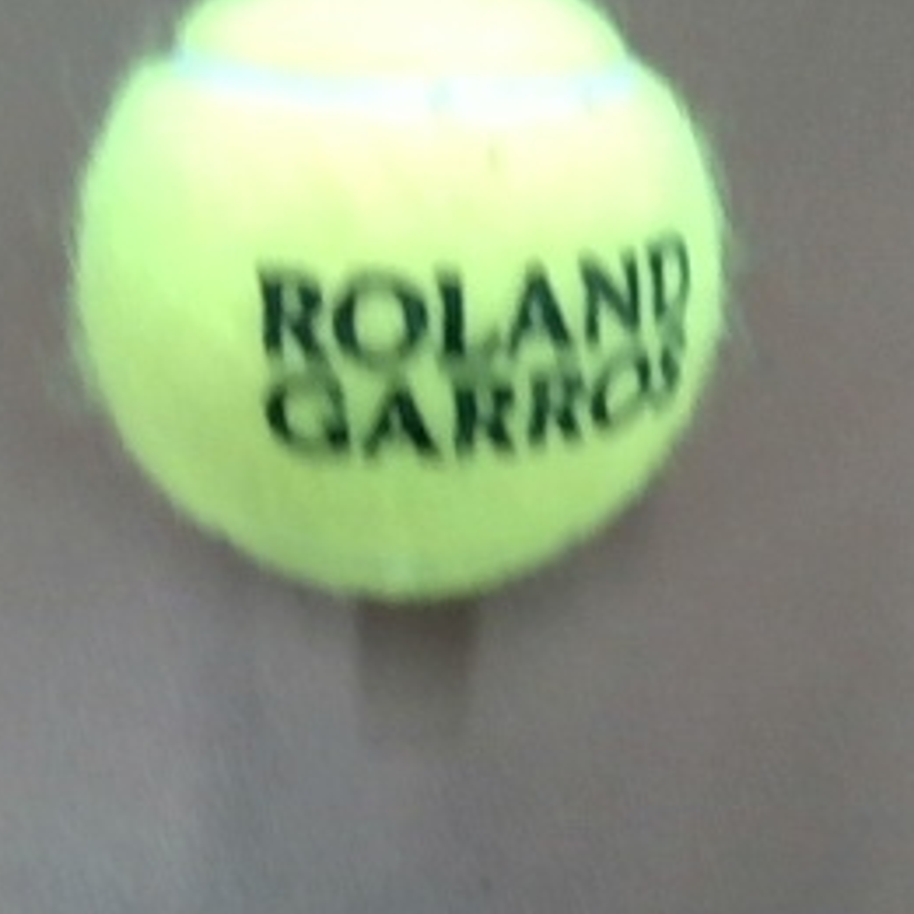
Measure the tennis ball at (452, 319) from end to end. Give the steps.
Real size ≈ 6.8 cm
Opposite edges: (173, 40), (631, 498)
Size in pixels = √((631 − 173)² + (498 − 40)²) = 648 px
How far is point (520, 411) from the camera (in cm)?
13.5
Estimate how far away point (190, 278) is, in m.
0.127
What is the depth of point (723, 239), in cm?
18.3
